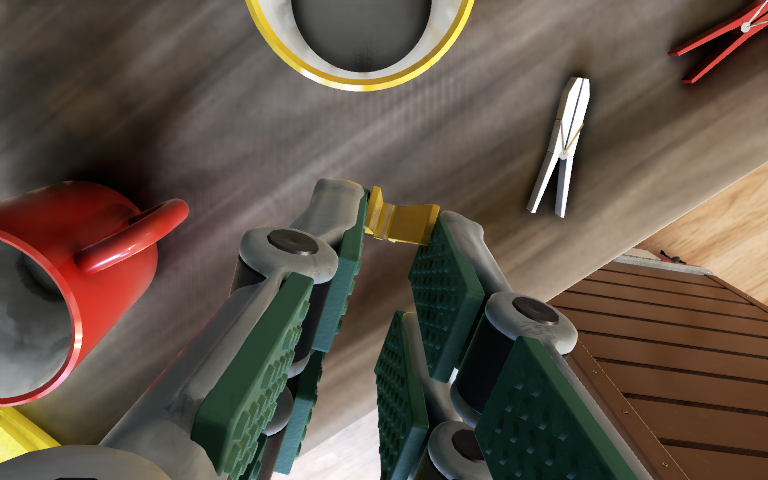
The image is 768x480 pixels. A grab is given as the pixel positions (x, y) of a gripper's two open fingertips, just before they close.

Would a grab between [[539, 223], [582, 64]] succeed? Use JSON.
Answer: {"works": true}

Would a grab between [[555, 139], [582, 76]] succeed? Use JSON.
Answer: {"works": false, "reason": "finger_hits_object"}

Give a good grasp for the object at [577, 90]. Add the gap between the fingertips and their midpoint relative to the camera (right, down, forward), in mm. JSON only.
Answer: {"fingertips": [[527, 141], [589, 152]], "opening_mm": 35, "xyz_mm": [94, -50, 290]}

